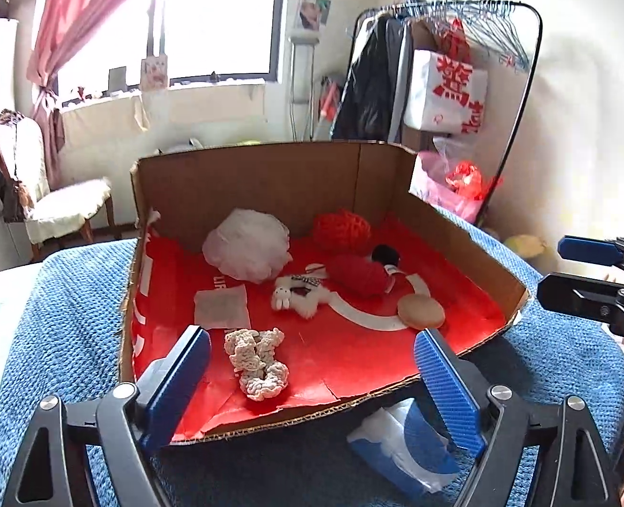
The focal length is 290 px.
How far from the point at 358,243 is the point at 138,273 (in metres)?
0.254

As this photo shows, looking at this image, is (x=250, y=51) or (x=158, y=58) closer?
(x=158, y=58)

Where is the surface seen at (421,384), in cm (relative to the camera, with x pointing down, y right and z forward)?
(11.6, 9.7, 22.9)

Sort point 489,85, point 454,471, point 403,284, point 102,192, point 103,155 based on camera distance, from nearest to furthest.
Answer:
point 454,471 → point 403,284 → point 489,85 → point 102,192 → point 103,155

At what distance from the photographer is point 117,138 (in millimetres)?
1436

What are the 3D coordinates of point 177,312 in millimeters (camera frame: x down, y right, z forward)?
(57, -130, 261)

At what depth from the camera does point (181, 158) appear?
29.6 centimetres

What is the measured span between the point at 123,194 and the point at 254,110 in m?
1.017

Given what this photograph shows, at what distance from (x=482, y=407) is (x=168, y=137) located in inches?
75.89

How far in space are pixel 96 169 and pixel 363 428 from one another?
2025 millimetres

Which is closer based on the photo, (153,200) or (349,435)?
(349,435)

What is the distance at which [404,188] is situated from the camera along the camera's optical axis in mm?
409

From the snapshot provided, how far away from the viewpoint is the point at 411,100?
100.1 cm

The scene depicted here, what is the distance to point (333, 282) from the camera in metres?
0.342

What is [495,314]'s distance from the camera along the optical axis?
280 millimetres

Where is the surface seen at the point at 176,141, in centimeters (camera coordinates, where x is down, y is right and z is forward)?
(-69.4, -84.1, 160.0)

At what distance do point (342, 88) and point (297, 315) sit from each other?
5.678 ft

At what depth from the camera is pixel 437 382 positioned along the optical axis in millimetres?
86

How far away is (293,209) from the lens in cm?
38.5

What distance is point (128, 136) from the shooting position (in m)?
1.458

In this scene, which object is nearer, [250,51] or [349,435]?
[349,435]

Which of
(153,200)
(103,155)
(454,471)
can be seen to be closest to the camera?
(454,471)

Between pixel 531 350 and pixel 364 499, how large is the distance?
25.1 cm
